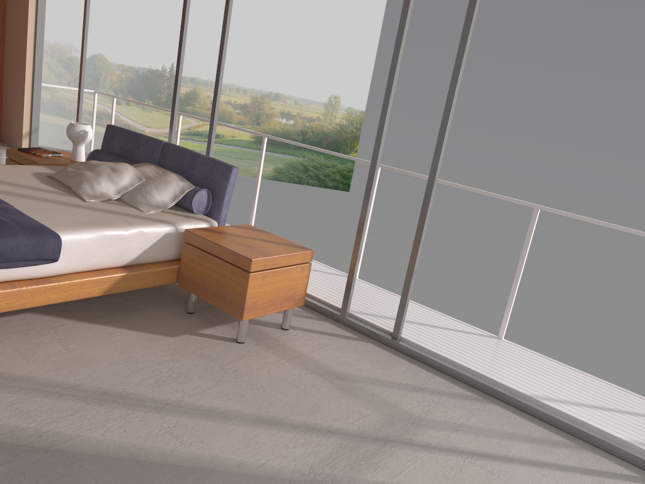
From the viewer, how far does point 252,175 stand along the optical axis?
24264 millimetres

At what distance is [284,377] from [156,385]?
69cm

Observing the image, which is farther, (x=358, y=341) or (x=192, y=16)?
(x=192, y=16)

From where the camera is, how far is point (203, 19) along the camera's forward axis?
22179 millimetres

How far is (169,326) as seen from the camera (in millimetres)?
3459

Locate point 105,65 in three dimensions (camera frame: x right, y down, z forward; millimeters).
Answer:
(-8533, -6923, 21967)

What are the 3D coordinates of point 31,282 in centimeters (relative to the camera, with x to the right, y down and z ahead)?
(-155, 22, 297)

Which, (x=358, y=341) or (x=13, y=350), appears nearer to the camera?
(x=13, y=350)

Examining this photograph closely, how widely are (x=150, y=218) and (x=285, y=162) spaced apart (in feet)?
68.9

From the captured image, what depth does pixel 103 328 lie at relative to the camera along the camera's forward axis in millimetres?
3285

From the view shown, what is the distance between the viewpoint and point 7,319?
10.4ft

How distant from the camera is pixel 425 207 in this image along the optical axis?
354 cm

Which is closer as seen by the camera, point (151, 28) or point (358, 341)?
point (358, 341)

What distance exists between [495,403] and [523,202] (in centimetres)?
142

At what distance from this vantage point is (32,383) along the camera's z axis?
2619 mm

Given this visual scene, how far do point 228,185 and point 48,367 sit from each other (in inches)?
68.2

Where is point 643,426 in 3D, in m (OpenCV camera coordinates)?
(1.81, 1.04, 3.15)

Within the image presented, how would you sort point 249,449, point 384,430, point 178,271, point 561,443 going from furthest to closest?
1. point 178,271
2. point 561,443
3. point 384,430
4. point 249,449

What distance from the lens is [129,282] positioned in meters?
3.40

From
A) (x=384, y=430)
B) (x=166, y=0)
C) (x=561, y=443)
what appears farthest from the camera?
(x=166, y=0)

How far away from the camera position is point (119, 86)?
2228 cm

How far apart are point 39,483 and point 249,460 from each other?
0.80m

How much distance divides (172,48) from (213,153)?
440 cm
